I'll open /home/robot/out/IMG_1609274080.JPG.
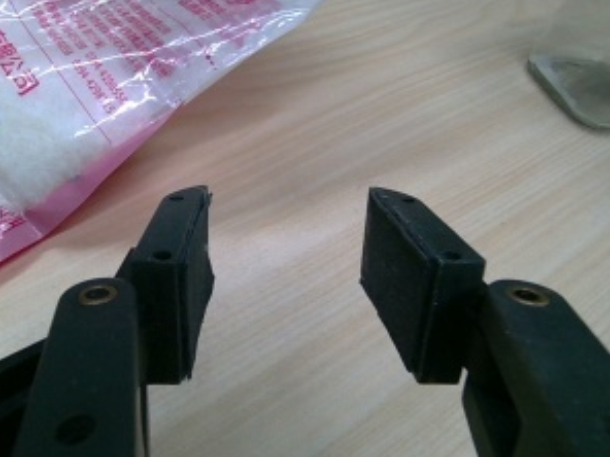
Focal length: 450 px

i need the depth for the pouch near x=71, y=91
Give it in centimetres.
about 14.0 cm
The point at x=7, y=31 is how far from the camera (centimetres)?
about 14.7 cm
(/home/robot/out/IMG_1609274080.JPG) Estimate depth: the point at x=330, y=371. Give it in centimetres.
about 14.8 cm
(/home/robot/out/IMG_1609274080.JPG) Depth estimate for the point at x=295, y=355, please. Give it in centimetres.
about 14.8 cm
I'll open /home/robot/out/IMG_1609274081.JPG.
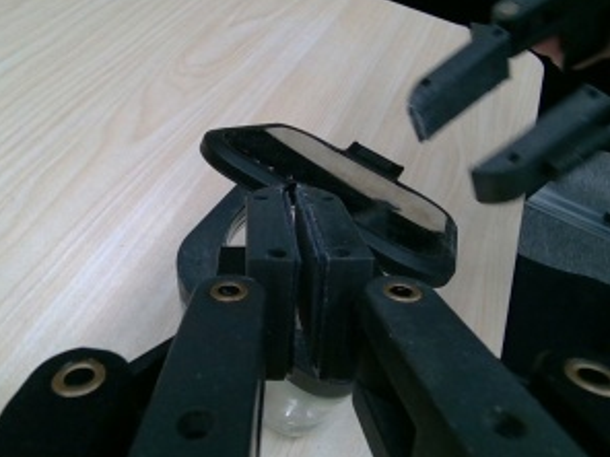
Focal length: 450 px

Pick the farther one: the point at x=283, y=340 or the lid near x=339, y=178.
the lid near x=339, y=178
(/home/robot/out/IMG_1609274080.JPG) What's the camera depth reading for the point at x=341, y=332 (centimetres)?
about 15.7 cm
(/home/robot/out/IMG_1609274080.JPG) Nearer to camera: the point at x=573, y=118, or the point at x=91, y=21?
the point at x=91, y=21
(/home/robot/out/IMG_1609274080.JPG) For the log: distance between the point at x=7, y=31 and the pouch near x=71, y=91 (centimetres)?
about 3.7 cm
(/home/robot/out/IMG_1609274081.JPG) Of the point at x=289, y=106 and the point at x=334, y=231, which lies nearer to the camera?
the point at x=334, y=231
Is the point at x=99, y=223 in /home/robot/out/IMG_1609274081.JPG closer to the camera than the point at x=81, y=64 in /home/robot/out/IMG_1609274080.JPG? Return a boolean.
false
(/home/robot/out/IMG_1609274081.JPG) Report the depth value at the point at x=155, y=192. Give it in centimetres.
about 25.7 cm
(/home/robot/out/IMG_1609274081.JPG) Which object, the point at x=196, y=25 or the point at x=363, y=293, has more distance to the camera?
the point at x=196, y=25
